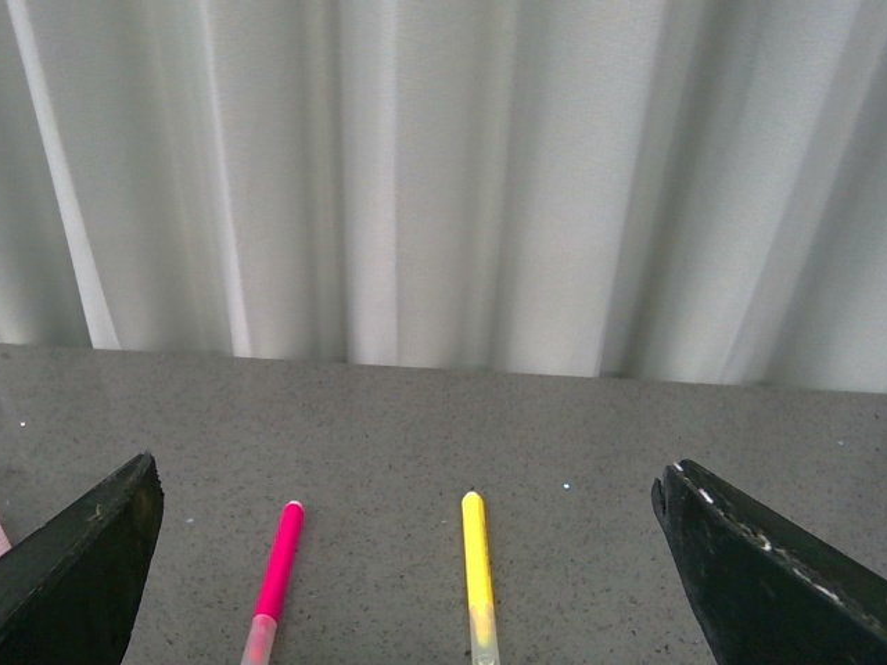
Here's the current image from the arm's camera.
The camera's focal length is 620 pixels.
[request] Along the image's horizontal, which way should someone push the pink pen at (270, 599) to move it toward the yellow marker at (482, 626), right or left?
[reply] right
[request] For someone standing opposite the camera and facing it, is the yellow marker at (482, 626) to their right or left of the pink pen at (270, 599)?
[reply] left
